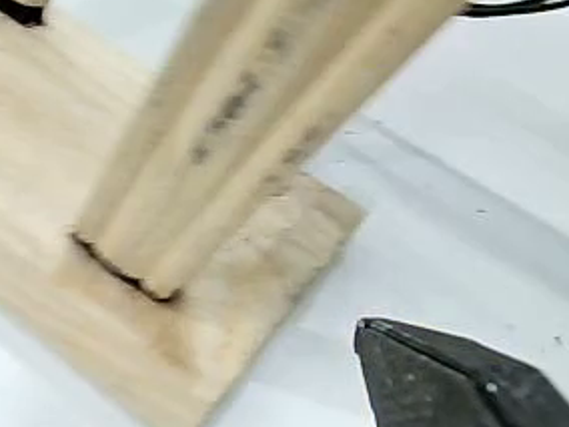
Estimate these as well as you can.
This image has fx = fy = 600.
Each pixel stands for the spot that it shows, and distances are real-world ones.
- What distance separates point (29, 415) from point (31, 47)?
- 17.0 cm
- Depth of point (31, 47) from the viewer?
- 26.1 cm
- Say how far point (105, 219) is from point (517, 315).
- 21.7 cm
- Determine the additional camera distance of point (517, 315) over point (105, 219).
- 13.9 cm
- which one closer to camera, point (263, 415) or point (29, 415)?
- point (29, 415)
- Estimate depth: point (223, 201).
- 15.6 cm
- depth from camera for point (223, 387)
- 16.4 cm
